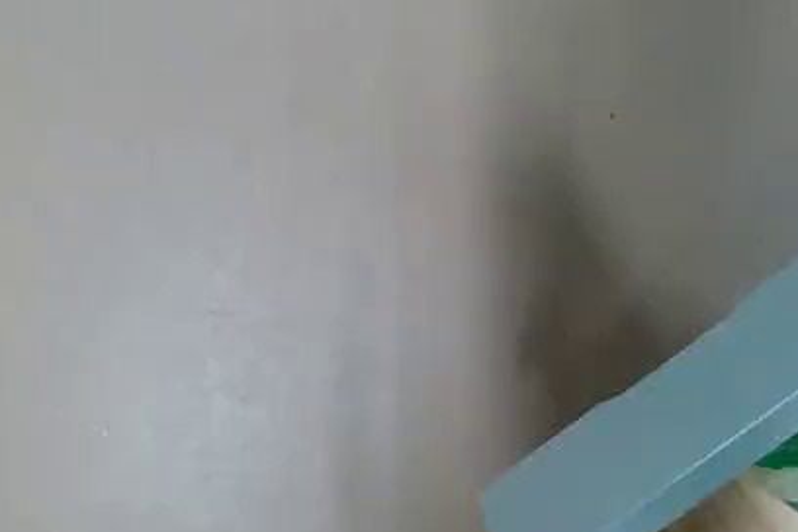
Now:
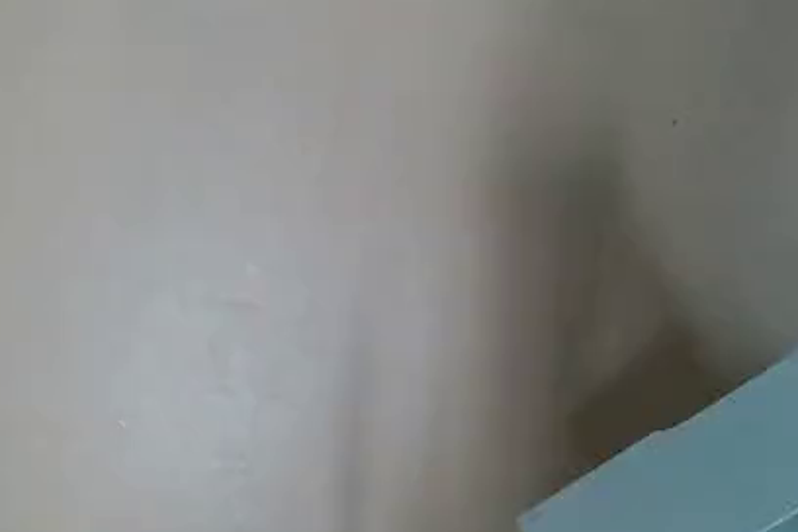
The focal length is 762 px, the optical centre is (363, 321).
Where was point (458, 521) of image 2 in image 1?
[432, 508]
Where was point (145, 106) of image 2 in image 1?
[112, 128]
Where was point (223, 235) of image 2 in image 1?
[192, 246]
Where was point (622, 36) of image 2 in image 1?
[555, 37]
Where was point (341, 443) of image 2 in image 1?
[315, 438]
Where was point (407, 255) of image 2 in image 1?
[367, 255]
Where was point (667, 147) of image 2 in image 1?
[605, 139]
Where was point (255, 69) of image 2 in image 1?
[213, 88]
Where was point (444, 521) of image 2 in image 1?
[419, 509]
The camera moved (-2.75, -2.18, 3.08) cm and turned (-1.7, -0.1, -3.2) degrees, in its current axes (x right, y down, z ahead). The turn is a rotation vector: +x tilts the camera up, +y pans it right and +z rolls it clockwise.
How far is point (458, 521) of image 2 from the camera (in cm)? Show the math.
Same point in image 1: (432, 508)
Lens distortion: small
Corrected for the turn = (432, 508) rotated by (1.7, 0.1, 3.2) degrees = (423, 488)
Disparity in x = 423 − 458 = -35 px
Pixels from centre = 423 − 363 = 60 px
Depth = (focal length × move right − pixels from centre × move ahead) / disparity = (762 × (-2.75) − 60 × 3.08) / (-35) = (-2095.5 − 184.8) / (-35) = -2280.3 / (-35) = 65.2 cm
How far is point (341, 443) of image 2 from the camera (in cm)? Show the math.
Same point in image 1: (315, 438)
Lens distortion: small
Corrected for the turn = (315, 438) rotated by (1.7, 0.1, 3.2) degrees = (311, 412)
Disparity in y = 412 − 443 = -31 px
Pixels from centre = 412 − 321 = 91 px
Depth = (focal length × move down − pixels from centre × move ahead) / disparity = (762 × (-2.18) − 91 × 3.08) / (-31) = (-1661.16 − 280.28) / (-31) = -1941.44 / (-31) = 62.6 cm
